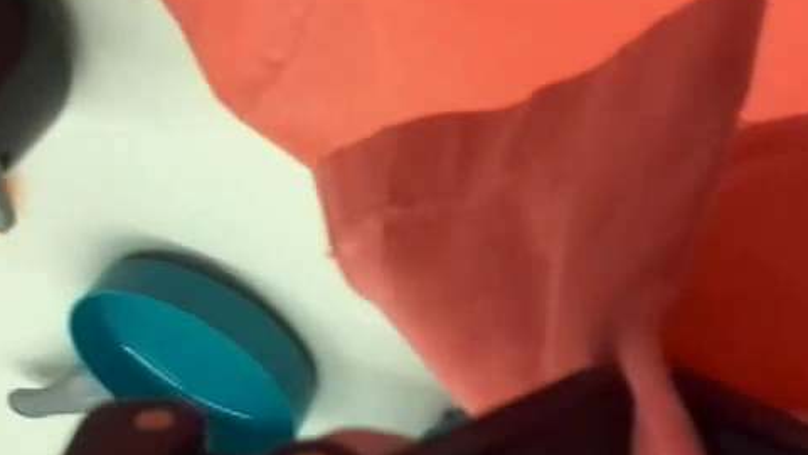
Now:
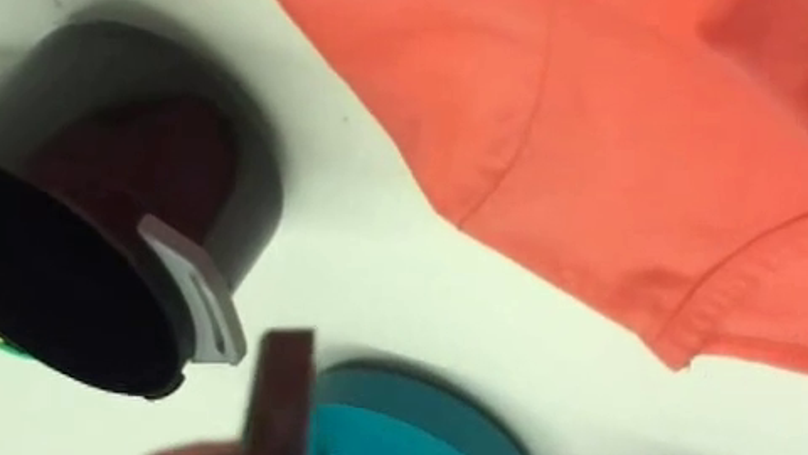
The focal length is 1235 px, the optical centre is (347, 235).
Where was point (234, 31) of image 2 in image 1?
out of view
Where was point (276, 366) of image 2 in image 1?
on the gripper
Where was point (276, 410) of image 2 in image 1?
on the gripper
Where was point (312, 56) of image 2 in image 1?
out of view
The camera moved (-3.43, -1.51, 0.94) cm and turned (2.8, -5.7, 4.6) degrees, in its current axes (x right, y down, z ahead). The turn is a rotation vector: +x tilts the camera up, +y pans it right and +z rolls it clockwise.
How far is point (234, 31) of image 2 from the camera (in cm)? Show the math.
In image 1: out of view, so can't triangulate
Depth by eye ~ 40.4 cm
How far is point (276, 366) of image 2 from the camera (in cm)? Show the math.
In image 1: it moves with the camera, so can't triangulate
Depth by eye ~ 14.8 cm
